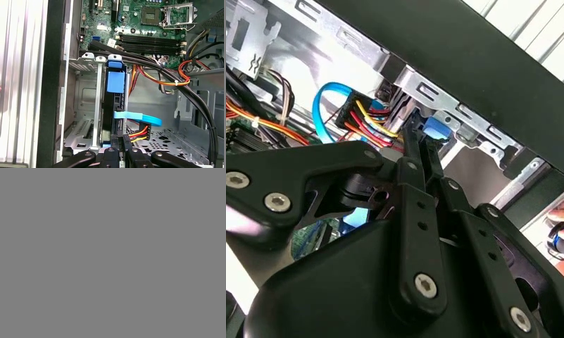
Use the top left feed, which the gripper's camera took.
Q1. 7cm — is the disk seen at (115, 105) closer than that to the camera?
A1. No

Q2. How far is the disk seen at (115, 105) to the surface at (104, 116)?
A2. 2.0cm

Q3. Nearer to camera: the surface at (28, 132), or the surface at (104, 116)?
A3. The surface at (104, 116)

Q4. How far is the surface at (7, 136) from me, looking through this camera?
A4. 32.5cm

